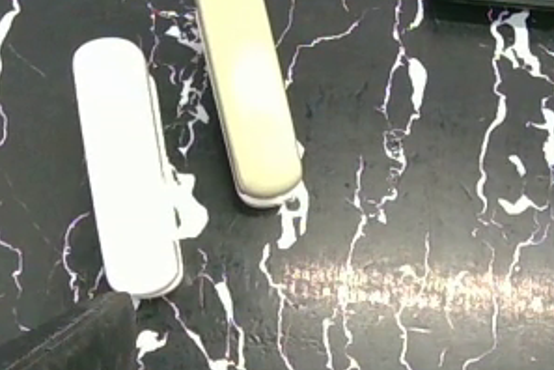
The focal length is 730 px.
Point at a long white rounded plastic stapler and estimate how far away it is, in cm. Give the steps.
Location: (131, 180)
Edges: (108, 37), (149, 296)
Span in the image = √((149 − 108)² + (296 − 37)²) = 262 px
True span ≈ 10.5 cm
Distance from the camera = focal length × true span / span in the image = 730 × 10.5 / 262 = 29.3 cm
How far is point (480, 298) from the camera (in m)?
0.35
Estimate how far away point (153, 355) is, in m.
0.32
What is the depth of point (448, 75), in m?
0.36
